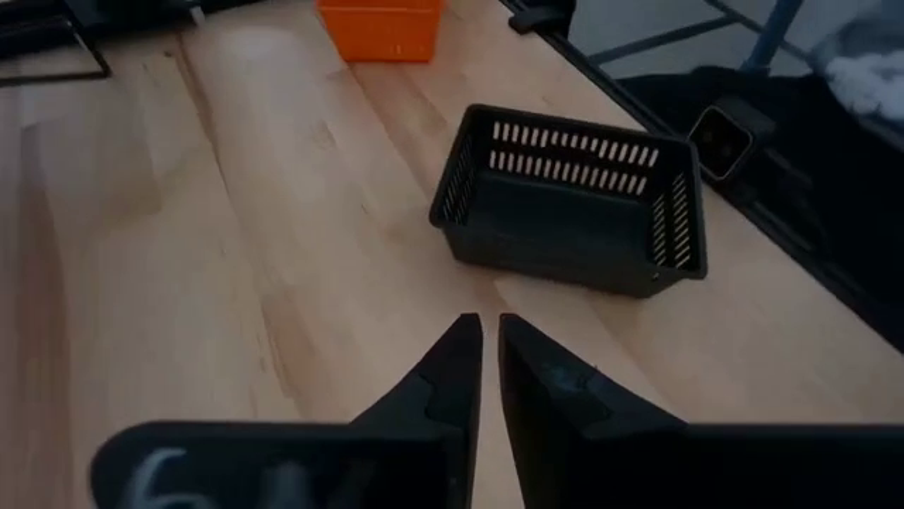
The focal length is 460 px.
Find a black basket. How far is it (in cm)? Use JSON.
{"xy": [574, 198], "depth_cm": 34.5}
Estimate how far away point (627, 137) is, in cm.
31.2
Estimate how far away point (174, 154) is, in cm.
36.9
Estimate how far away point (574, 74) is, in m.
0.44
